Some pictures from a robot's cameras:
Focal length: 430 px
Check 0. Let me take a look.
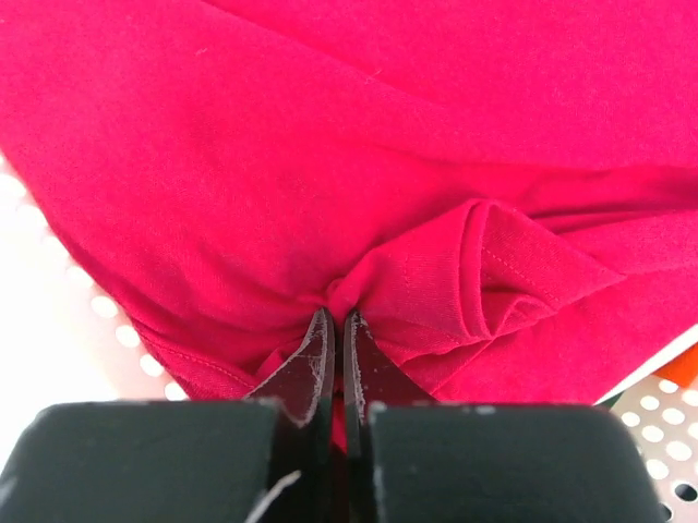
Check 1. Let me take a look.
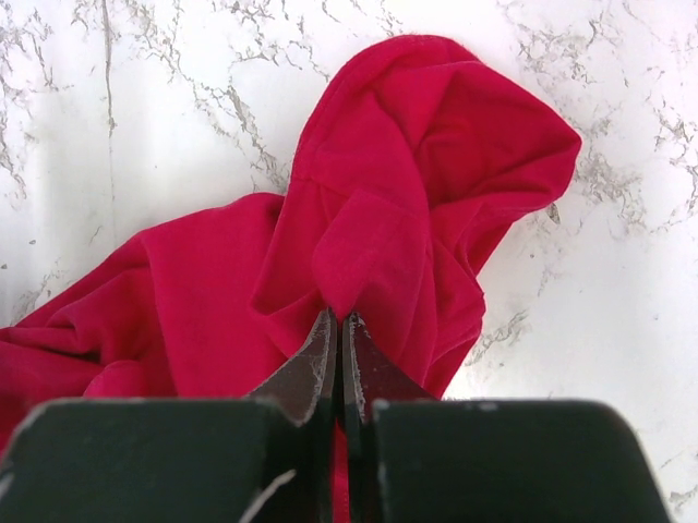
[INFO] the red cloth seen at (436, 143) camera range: 20.7 centimetres
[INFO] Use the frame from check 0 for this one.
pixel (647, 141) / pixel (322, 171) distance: 10.0 centimetres
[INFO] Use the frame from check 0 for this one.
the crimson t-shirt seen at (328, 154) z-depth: 12.8 centimetres
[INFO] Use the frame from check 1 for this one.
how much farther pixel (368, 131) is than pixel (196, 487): 16.0 centimetres
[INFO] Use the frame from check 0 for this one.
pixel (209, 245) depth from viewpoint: 13.1 centimetres
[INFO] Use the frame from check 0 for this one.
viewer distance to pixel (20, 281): 11.8 centimetres
